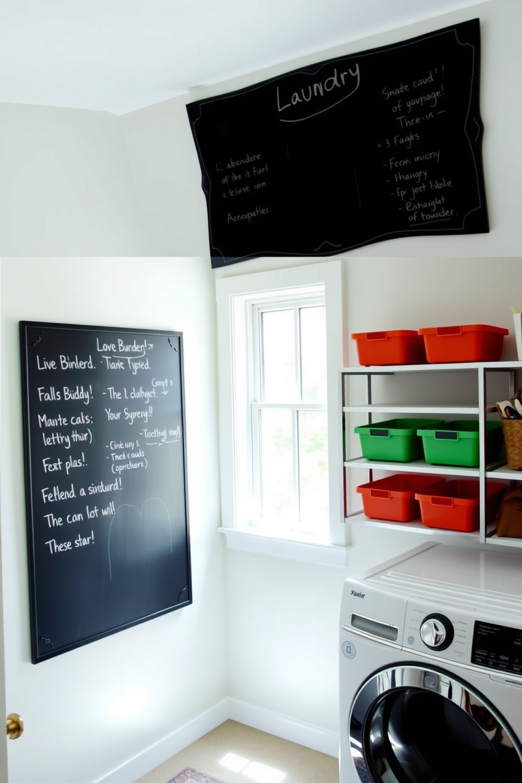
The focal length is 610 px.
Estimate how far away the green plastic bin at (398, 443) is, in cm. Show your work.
Edge pixels: (354, 429), (443, 420)
Actual size ≈ 30.2 cm
Size in the image = √((443 - 354)² + (429 - 420)²) = 89 px
Distance = focal length · actual size / size in the image = 610 · 30.2 / 89 = 207.0 cm
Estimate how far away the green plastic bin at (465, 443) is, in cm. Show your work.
Edge pixels: (417, 433), (502, 434)
Actual size ≈ 26.9 cm
Size in the image = √((502 - 417)² + (434 - 433)²) = 85 px
Distance = focal length · actual size / size in the image = 610 · 26.9 / 85 = 193.0 cm
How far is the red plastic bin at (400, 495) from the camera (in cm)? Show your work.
Edge pixels: (356, 491), (444, 478)
Actual size ≈ 30.4 cm
Size in the image = √((444 - 356)² + (491 - 478)²) = 89 px
Distance = focal length · actual size / size in the image = 610 · 30.4 / 89 = 208.4 cm
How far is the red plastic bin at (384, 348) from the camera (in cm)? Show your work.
Edge pixels: (356, 349), (424, 346)
Actual size ≈ 23.4 cm
Size in the image = √((424 - 356)² + (349 - 346)²) = 68 px
Distance = focal length · actual size / size in the image = 610 · 23.4 / 68 = 209.9 cm
